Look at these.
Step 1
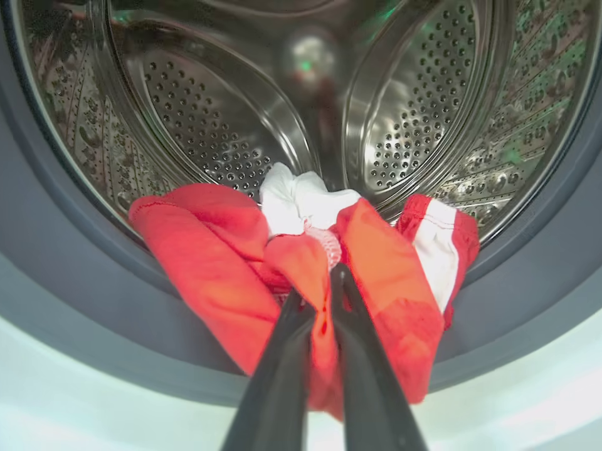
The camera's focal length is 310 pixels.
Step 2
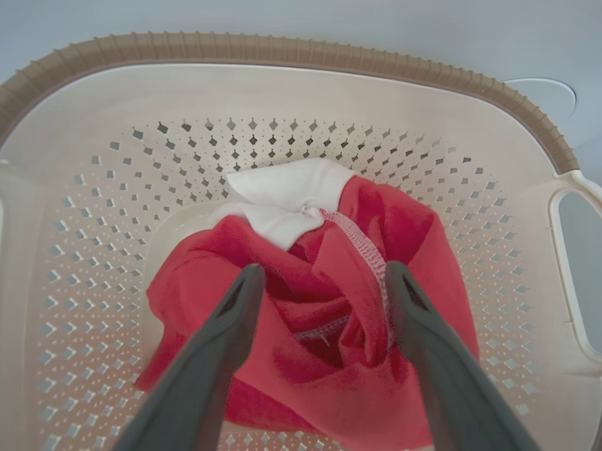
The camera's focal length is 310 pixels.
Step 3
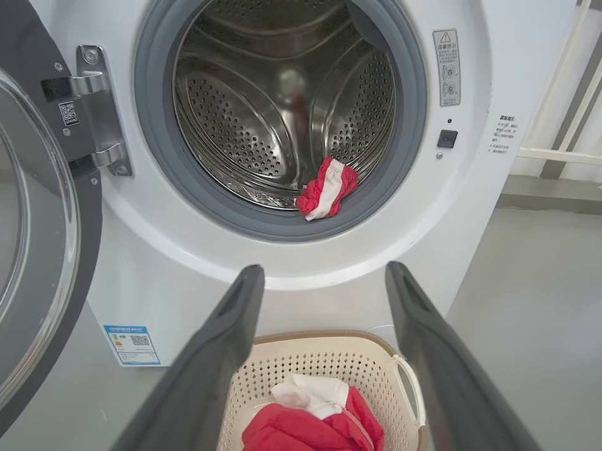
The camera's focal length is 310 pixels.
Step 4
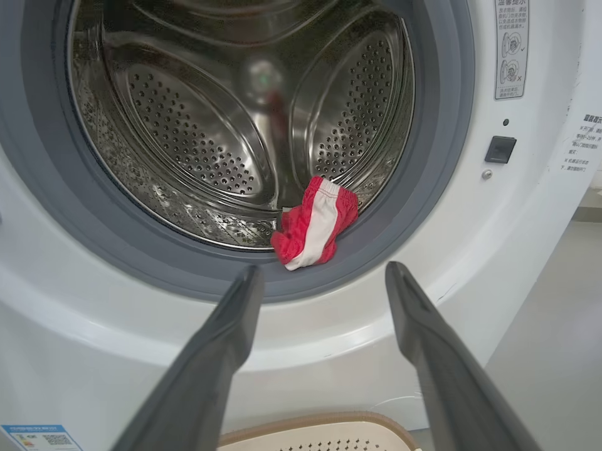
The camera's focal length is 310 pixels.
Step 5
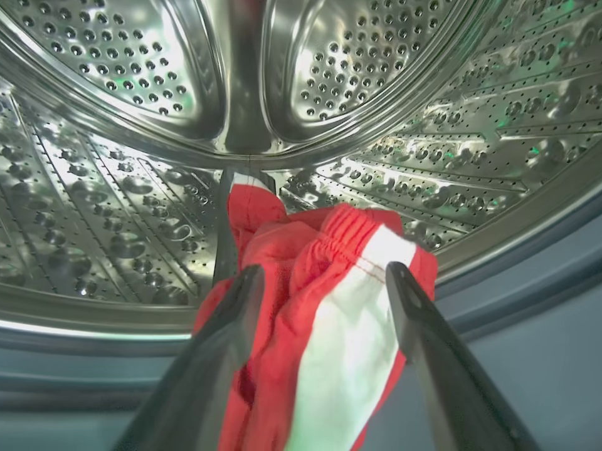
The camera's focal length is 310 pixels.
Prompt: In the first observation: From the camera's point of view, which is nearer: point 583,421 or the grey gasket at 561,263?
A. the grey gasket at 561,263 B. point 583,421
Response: A

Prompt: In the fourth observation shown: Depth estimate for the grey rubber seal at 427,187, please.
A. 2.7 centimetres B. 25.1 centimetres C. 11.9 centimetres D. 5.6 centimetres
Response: B

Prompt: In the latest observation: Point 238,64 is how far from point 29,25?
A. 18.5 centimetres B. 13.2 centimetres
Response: A

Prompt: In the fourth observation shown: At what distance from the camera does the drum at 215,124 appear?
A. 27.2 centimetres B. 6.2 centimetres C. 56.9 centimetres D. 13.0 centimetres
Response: C

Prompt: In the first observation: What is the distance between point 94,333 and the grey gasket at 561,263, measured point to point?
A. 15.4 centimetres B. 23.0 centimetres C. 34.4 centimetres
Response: B

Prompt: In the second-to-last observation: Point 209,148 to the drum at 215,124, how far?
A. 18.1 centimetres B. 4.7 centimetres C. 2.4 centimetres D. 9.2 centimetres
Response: B

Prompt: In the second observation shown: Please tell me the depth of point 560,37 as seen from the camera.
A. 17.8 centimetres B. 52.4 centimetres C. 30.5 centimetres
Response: A

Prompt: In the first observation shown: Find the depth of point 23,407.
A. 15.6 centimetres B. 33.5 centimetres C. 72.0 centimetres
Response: A

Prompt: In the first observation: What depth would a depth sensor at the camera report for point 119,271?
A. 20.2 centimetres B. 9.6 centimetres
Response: A

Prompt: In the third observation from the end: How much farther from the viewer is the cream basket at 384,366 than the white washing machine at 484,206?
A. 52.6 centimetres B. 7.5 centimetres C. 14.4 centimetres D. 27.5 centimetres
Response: B

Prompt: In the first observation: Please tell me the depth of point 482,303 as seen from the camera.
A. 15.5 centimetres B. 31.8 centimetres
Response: A

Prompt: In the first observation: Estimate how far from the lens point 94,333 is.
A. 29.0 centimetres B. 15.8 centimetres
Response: B

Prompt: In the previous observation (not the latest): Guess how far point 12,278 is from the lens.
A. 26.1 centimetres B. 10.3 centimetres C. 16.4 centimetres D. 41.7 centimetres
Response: A

